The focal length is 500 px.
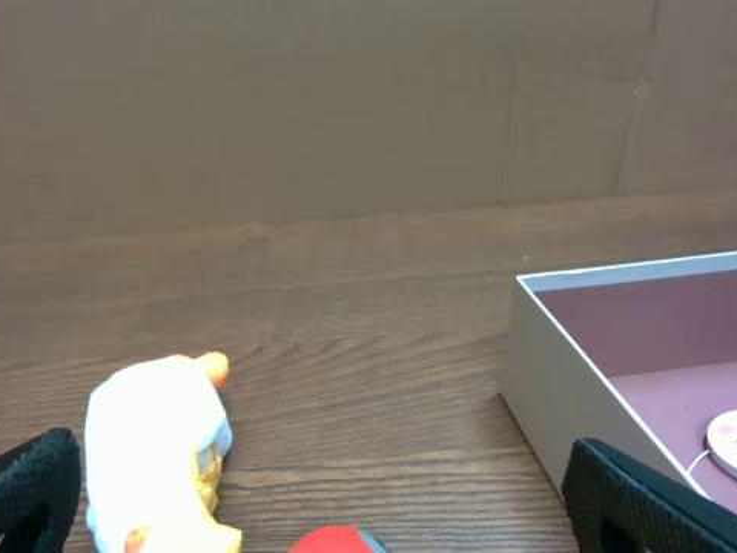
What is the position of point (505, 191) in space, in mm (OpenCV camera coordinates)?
(167, -104, 628)

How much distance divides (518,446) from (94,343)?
34.1cm

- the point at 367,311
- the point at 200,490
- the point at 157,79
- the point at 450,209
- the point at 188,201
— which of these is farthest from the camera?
the point at 450,209

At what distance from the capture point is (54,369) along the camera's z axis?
37.6 cm

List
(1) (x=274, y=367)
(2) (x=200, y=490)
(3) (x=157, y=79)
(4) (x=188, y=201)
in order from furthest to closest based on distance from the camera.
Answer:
(4) (x=188, y=201)
(3) (x=157, y=79)
(1) (x=274, y=367)
(2) (x=200, y=490)

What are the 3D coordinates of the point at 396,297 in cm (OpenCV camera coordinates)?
(2.5, 1.9, 45.9)

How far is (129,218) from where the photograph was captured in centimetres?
58.3

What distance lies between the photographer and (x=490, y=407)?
1.111 ft

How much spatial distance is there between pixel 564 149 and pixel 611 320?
0.340 meters

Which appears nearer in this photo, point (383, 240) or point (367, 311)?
point (367, 311)

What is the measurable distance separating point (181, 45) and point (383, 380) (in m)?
0.396

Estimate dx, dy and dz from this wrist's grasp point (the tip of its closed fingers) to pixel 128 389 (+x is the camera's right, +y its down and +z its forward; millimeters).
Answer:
(-117, 25, 156)

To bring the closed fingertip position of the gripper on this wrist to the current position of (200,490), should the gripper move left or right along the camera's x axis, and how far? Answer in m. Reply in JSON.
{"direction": "left", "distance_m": 0.072}

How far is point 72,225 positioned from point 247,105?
0.263 metres

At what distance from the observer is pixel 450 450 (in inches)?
12.08

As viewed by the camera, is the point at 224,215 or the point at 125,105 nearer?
the point at 125,105

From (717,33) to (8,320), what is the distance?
785mm

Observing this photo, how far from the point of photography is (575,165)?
24.55 inches

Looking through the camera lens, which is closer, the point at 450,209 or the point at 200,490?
the point at 200,490

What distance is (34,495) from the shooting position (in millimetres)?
76

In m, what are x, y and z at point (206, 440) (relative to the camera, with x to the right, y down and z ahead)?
(-0.082, 0.083, 0.246)

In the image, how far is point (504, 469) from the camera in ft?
0.970

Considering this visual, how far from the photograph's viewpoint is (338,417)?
332 millimetres

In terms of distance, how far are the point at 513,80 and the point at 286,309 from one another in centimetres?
35.8

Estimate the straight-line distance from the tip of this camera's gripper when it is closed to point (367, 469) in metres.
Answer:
0.216

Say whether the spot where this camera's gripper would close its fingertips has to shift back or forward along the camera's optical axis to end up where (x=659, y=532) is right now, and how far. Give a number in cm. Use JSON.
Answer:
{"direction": "back", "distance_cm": 2.1}

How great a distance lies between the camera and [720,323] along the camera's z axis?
352 mm
